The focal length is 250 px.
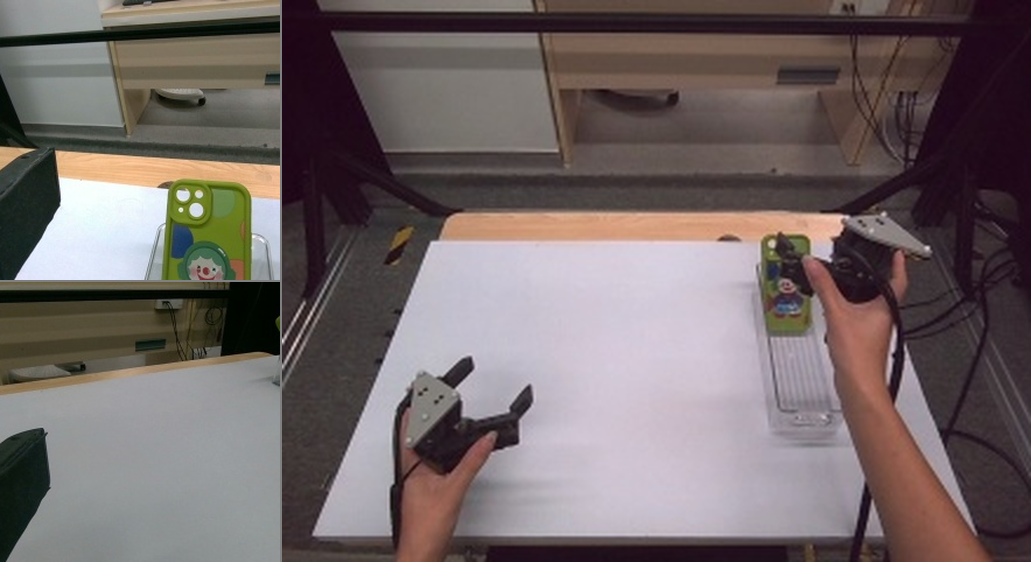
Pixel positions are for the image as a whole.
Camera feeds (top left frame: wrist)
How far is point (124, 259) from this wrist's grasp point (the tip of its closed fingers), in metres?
0.236

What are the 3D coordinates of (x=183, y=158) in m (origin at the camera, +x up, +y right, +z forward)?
(-0.103, 0.252, 1.436)

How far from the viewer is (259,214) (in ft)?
1.062

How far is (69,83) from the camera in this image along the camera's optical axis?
1570 mm

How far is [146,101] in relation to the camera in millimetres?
2005

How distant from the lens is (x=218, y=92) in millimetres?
2046

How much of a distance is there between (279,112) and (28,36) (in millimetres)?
1567

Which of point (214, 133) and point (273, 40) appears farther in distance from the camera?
point (214, 133)

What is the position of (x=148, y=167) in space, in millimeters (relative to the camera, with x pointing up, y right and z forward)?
(-50, 17, 463)

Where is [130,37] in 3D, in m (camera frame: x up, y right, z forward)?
(0.406, -0.037, 1.009)

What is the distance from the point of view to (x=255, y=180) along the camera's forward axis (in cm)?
39.8

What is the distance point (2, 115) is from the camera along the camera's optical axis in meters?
1.519

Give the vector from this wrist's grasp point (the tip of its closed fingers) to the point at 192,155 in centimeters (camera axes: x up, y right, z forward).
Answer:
(-8.3, 29.1, 132.6)

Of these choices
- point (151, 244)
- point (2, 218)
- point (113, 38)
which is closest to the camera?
point (2, 218)

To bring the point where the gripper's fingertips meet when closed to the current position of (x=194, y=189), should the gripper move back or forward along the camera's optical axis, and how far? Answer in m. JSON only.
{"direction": "forward", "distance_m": 0.123}

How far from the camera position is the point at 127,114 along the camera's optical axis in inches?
64.08

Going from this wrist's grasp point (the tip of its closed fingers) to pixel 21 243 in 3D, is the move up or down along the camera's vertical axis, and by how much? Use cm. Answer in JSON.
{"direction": "down", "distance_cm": 2.2}

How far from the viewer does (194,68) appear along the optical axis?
1321 mm

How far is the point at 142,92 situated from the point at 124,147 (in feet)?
1.680

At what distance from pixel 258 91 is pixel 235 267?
2033 mm

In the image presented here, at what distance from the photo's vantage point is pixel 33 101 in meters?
1.736

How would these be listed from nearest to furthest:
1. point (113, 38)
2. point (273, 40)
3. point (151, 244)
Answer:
1. point (151, 244)
2. point (113, 38)
3. point (273, 40)

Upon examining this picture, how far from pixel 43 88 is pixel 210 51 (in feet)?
3.442

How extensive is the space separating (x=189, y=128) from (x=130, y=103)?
427 millimetres

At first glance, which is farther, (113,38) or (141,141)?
(141,141)

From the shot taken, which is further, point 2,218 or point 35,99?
point 35,99

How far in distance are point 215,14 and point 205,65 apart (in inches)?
10.39
